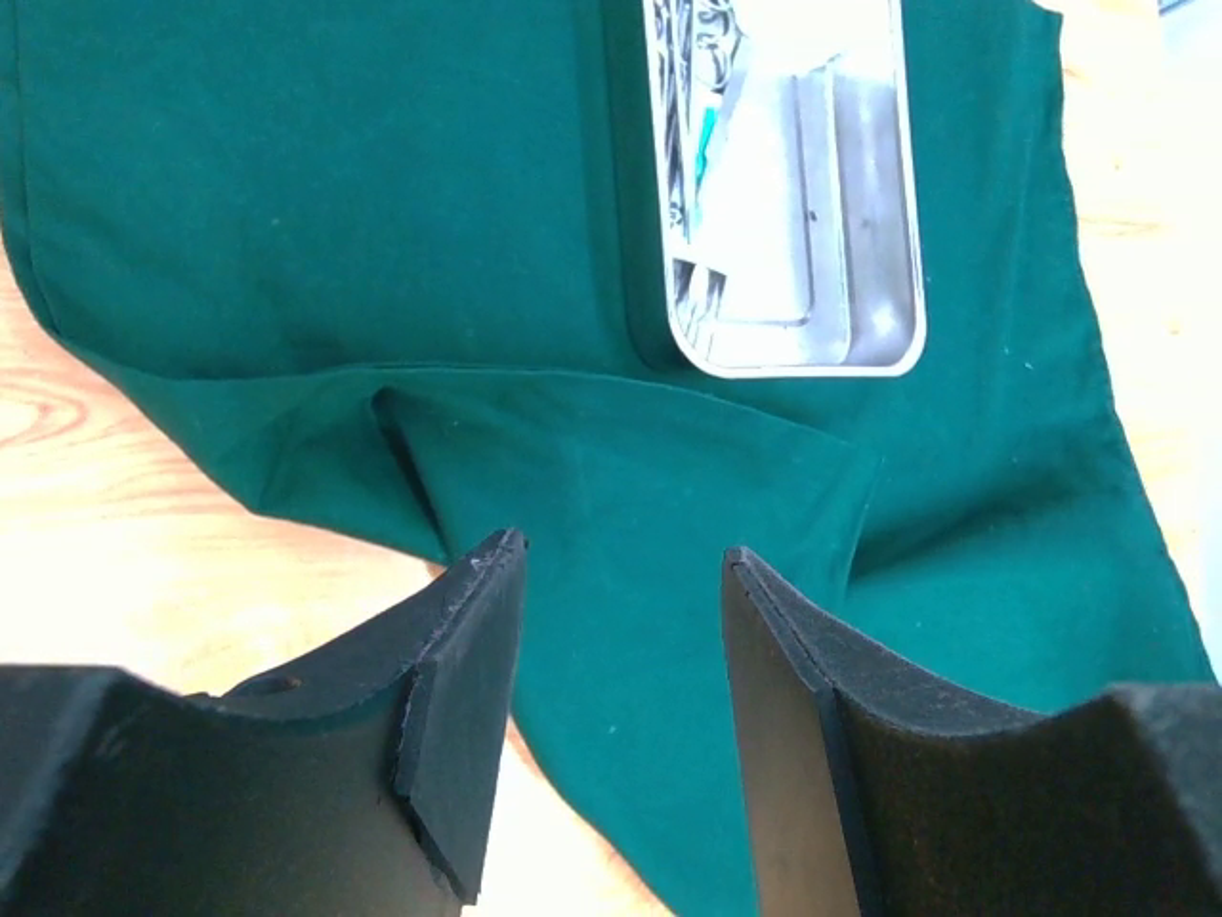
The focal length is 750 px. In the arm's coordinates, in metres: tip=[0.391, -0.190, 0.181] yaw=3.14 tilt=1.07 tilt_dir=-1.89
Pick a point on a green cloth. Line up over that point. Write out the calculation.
Green cloth: at (340, 234)
Where the gripper would land: (413, 550)
Gap right in the picture ~ -0.036 m
Gap up in the picture ~ 0.118 m
Picture right, in the arm's axes = (cos(yaw), sin(yaw)) = (cos(3.14), sin(3.14)) = (-1.000, 0.002)
Picture up, in the arm's axes = (-sin(yaw), cos(yaw)) = (-0.002, -1.000)
Move = gap right * picture right + gap up * picture up = -0.036 * (-1.000, 0.002) + 0.118 * (-0.002, -1.000) = (0.036, -0.118) m
Goal = tip + move = (0.391, -0.190) + (0.036, -0.118) = (0.427, -0.308) m
Length of the move = sqrt(0.036**2 + (-0.118)**2) = 0.123 m
Lined up to begin with (within 0.02 m)? 0.123 >= 0.02, so no
